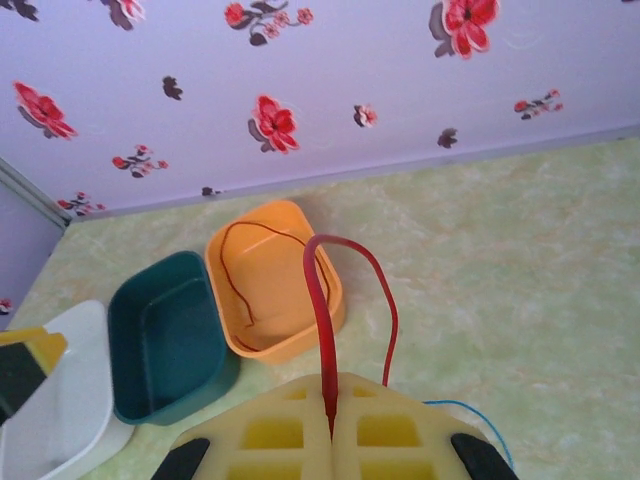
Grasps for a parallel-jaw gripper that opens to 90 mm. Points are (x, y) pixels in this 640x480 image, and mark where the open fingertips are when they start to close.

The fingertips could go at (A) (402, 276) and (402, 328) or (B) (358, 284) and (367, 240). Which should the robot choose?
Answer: B

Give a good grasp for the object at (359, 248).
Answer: [[361, 296], [364, 230]]

